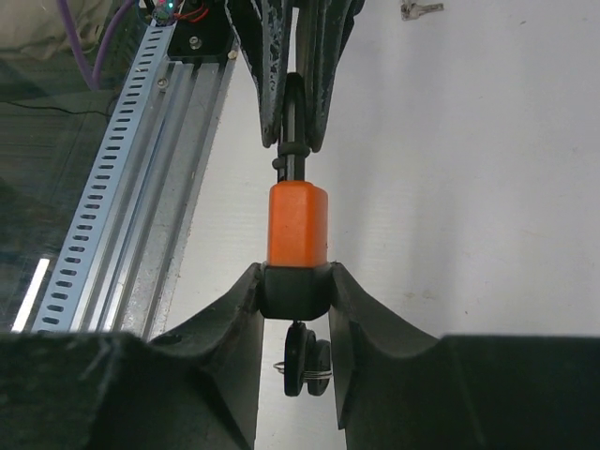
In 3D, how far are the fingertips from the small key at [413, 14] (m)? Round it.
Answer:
about 0.32 m
